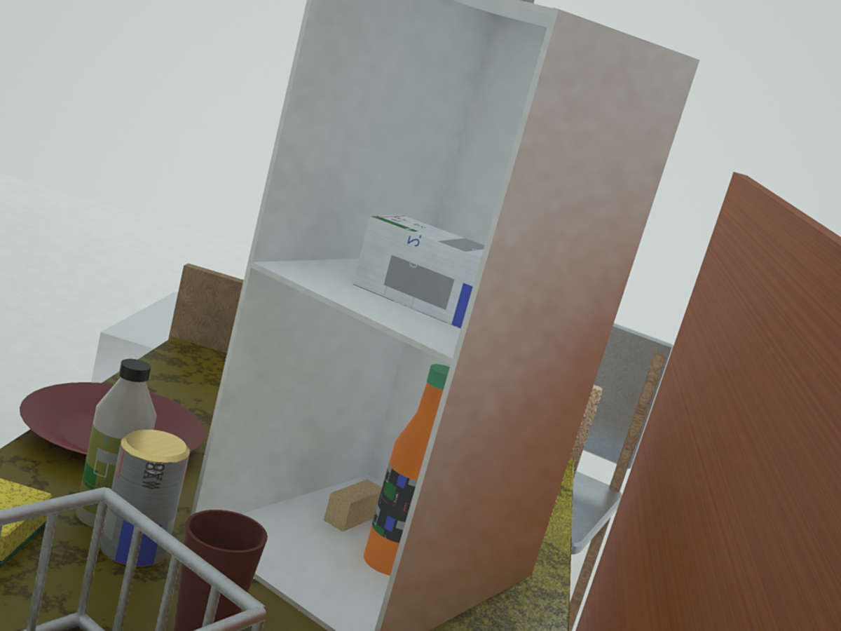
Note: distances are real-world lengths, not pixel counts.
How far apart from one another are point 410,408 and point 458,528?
0.307 metres

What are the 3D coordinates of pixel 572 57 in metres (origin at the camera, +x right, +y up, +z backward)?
(0.126, 0.213, -0.866)

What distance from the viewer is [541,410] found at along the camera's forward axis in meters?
1.076

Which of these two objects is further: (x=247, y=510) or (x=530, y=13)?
(x=247, y=510)

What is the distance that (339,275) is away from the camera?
1.073 m

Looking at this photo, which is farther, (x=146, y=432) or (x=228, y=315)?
(x=228, y=315)

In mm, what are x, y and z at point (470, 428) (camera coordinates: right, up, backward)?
(46, -104, -965)

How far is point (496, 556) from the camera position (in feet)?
3.682

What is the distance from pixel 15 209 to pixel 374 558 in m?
4.703

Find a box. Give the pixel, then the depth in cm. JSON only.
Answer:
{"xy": [418, 266], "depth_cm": 101.4}

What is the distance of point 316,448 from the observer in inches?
48.86

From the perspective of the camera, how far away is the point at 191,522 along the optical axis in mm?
920

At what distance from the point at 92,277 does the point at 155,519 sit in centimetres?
379.0

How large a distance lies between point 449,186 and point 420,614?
0.505m

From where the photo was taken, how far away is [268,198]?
3.344 feet

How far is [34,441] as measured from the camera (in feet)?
3.999

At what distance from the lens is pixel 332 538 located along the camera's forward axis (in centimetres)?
117.3

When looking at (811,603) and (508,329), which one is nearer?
(811,603)
